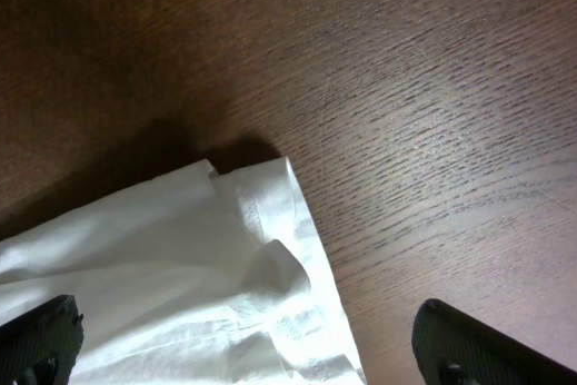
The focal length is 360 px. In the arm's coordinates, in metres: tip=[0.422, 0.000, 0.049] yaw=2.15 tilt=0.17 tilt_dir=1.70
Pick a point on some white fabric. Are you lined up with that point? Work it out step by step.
White fabric: pixel (187, 258)
Where the gripper would land: (228, 214)
Gap right in the picture ≈ -0.017 m
Gap up in the picture ≈ -0.019 m
Picture right, in the arm's axes = (cos(yaw), sin(yaw)) = (cos(2.15), sin(2.15)) = (-0.547, 0.837)
Picture up, in the arm's axes = (-sin(yaw), cos(yaw)) = (-0.837, -0.547)
Move = gap right × picture right + gap up × picture up = -0.017 × (-0.547, 0.837) + (-0.019) × (-0.837, -0.547) = (0.025, -0.004) m
Goal = tip + move = (0.422, 0.000) + (0.025, -0.004) = (0.447, -0.004) m
Length of the move = √(0.025² + (-0.004)²) = 0.025 m
Lined up (within 0.02 m)? 0.025 ≥ 0.02, so no
